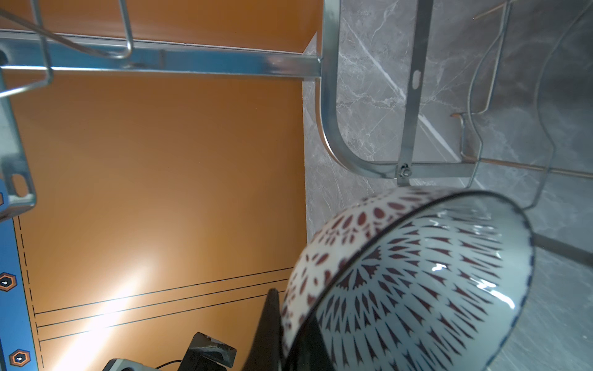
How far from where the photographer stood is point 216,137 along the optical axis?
2.025 ft

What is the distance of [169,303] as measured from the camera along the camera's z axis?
62.3 cm

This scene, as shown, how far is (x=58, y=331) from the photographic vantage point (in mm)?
560

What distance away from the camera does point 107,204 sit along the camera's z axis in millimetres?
564

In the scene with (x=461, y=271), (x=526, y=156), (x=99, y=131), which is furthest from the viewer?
(x=99, y=131)

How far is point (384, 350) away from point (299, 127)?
0.614 meters

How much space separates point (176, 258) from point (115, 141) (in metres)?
0.344

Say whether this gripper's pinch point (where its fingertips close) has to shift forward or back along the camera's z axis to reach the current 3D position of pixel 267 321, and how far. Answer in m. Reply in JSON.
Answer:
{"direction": "back", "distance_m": 0.023}

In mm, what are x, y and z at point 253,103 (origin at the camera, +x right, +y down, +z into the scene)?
(-113, -222, 636)

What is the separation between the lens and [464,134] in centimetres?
18.4

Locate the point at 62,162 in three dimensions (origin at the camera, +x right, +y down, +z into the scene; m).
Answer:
(-0.584, -0.044, 0.532)

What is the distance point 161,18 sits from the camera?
1.510 ft

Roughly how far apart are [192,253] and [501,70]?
713 millimetres

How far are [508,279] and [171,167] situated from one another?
670mm

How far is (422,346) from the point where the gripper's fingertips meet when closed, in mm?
81

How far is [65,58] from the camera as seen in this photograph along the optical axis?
0.104m

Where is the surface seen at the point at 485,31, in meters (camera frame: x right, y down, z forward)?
(0.155, -0.111, 0.164)

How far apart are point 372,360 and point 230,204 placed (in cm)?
57.8

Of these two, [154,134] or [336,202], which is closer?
[336,202]

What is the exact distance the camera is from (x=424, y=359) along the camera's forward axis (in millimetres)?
112

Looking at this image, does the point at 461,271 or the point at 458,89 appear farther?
the point at 458,89

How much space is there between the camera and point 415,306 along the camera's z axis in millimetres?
118

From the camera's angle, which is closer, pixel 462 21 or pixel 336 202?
pixel 462 21

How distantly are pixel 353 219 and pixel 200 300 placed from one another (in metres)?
0.728

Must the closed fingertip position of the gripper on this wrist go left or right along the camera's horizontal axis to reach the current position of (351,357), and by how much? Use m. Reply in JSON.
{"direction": "right", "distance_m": 0.032}

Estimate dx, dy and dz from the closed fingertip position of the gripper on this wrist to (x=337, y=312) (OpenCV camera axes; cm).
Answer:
(2.5, 1.6, 1.8)

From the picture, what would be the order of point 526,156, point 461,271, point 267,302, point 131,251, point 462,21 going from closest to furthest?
point 267,302 → point 461,271 → point 526,156 → point 462,21 → point 131,251
